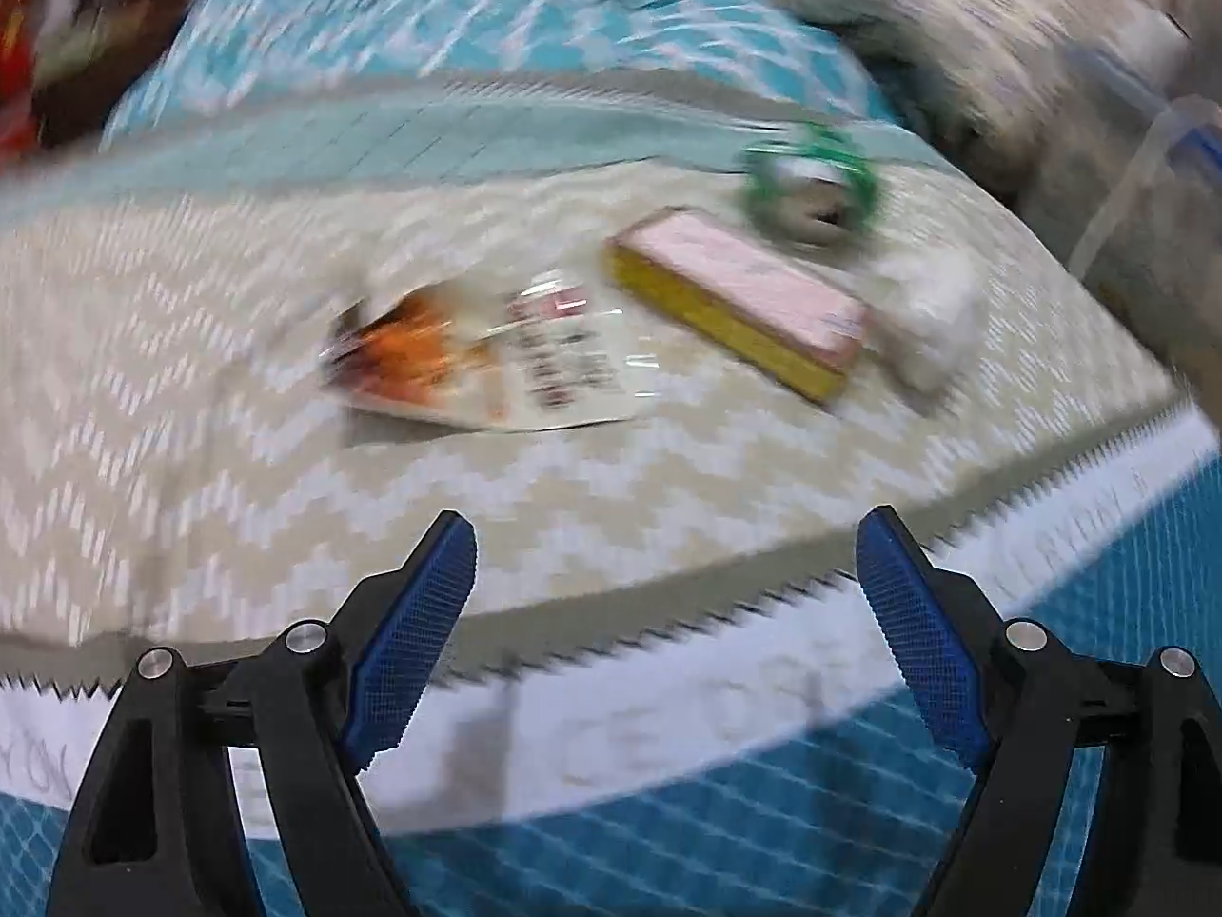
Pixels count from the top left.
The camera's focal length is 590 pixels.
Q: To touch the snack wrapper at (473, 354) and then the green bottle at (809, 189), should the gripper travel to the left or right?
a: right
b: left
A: a
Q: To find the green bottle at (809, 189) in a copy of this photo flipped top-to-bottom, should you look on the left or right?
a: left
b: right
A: b
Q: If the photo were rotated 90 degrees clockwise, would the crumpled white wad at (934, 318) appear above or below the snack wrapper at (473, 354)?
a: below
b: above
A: a
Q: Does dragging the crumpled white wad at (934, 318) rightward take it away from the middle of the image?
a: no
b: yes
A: b
